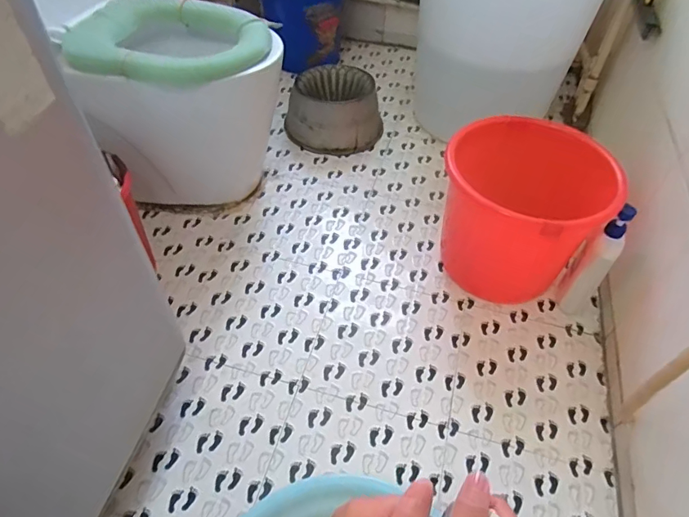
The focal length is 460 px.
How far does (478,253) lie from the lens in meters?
1.07

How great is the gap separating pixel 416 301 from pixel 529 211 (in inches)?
12.45

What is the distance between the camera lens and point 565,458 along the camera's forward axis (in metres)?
0.86

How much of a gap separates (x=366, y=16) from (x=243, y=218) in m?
1.09

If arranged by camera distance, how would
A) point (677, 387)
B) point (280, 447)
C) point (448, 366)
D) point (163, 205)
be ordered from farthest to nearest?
point (163, 205), point (448, 366), point (280, 447), point (677, 387)

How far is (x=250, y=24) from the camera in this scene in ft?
3.38

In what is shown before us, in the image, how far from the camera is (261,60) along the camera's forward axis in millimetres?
1006

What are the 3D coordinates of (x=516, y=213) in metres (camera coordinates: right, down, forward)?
(0.369, -0.097, 0.992)

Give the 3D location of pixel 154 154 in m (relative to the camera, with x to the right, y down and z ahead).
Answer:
(-0.469, -0.257, 1.142)

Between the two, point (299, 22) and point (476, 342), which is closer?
point (476, 342)

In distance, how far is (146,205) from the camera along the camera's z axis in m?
1.25

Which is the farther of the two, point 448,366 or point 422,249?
point 422,249

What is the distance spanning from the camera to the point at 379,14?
181.3 cm

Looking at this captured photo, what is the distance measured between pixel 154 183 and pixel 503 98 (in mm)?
1055

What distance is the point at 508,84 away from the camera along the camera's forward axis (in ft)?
4.62

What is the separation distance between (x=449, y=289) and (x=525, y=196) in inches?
10.80

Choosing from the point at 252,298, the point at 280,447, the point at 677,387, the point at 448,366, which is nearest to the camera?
the point at 677,387

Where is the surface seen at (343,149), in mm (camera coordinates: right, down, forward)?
(-3, -333, 1416)

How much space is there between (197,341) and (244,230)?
1.133ft

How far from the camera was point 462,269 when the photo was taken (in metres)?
1.10

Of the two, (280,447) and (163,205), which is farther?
(163,205)

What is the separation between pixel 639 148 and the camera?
1.06 meters

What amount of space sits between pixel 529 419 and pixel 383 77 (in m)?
1.29
